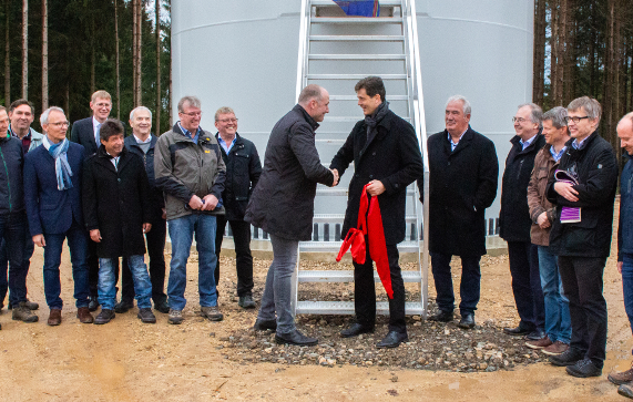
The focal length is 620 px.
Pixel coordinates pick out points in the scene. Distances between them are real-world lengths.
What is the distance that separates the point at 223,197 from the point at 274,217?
145cm

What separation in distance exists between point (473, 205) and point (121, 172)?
3102 millimetres

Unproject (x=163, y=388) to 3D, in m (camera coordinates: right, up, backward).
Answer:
(-1.00, -1.23, -4.10)

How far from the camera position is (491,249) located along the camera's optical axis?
8.90 meters

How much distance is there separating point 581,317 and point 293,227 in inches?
86.1

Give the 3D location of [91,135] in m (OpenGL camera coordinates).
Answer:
(-2.19, 0.64, -6.10)

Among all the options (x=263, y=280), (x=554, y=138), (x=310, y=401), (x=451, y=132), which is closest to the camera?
(x=310, y=401)

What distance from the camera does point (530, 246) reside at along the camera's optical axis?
16.5ft

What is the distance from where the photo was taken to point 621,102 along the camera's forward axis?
97.9 feet

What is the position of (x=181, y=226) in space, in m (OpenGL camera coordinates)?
(-1.20, -0.23, -5.55)

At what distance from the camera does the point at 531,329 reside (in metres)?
5.25

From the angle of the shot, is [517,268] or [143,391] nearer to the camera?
[143,391]

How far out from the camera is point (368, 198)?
4844mm

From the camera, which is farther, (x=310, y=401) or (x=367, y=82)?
(x=367, y=82)

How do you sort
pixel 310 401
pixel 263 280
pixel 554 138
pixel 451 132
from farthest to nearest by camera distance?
pixel 263 280, pixel 451 132, pixel 554 138, pixel 310 401

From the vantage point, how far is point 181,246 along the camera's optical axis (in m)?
5.57

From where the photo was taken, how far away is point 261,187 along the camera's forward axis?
4870 mm

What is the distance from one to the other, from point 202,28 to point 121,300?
441cm

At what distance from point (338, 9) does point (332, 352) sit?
188 inches

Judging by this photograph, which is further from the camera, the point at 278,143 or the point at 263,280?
the point at 263,280

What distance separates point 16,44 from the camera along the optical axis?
27.5 meters

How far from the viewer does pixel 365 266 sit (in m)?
5.01

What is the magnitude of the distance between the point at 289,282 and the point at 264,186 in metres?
0.79
